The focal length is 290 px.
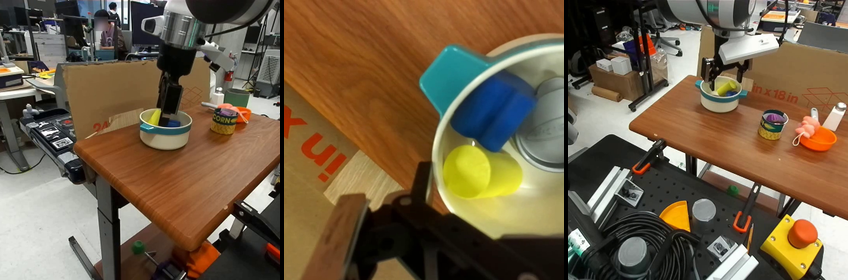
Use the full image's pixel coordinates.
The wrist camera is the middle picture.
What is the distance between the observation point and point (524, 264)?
0.071 metres

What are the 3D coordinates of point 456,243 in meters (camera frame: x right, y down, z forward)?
(0.009, 0.030, 0.084)

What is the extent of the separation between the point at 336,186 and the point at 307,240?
0.152ft

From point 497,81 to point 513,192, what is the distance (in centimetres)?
9.1

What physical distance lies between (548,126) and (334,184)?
171mm

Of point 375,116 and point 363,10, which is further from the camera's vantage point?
point 375,116

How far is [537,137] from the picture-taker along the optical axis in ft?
0.626

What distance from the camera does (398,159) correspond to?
23.7 centimetres

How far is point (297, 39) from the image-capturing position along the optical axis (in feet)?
0.685

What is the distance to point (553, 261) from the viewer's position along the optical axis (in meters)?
0.081

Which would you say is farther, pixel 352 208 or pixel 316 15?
pixel 316 15

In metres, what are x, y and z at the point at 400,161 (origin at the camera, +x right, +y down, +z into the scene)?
(-0.019, 0.018, 0.237)

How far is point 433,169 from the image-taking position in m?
0.152

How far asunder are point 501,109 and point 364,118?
0.380 ft

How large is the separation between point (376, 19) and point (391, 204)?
5.04 inches

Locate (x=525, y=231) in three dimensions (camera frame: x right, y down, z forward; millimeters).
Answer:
(67, 60, 184)

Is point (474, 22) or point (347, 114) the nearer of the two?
point (474, 22)

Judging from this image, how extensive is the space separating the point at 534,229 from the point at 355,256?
0.437ft

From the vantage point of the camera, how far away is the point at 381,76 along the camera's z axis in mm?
207

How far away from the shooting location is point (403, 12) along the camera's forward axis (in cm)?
18.4

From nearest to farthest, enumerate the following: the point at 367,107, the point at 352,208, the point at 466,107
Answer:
the point at 352,208 → the point at 466,107 → the point at 367,107

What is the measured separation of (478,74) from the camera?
13.3cm

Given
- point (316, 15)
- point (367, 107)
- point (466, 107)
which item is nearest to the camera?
point (466, 107)
